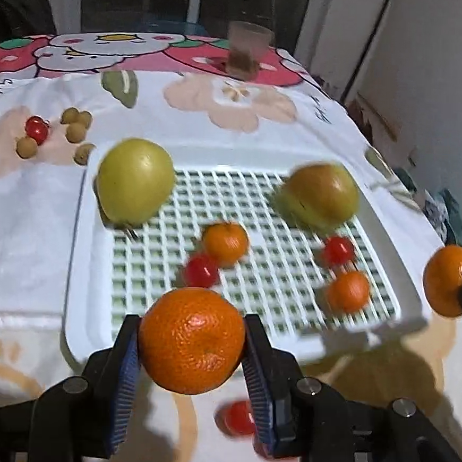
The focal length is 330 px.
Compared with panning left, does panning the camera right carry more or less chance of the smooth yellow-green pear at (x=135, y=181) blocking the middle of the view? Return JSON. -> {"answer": "less"}
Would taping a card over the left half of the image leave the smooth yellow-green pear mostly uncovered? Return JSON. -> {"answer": "no"}
